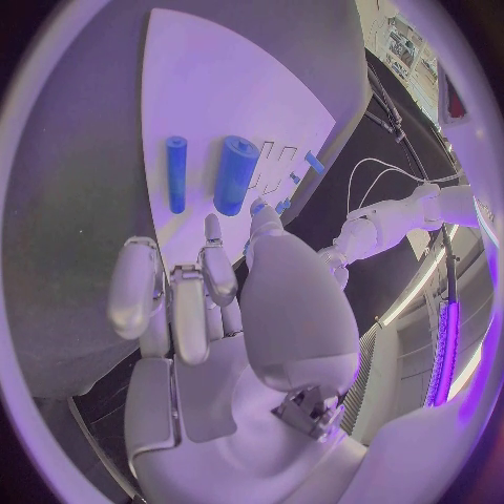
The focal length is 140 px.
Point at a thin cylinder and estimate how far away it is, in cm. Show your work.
Position in the image: (175, 173)
Edge pixels: (176, 137), (176, 213)
Size in the image = 213 - 137 = 76 px
Actual size ~ 4.9 cm
Depth = focal length * actual size / size in the image = 140 * 4.9 / 76 = 9.0 cm
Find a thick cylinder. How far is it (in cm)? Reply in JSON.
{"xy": [235, 173], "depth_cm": 11.1}
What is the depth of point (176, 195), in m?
0.096
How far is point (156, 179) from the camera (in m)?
0.088
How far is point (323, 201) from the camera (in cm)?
73.0
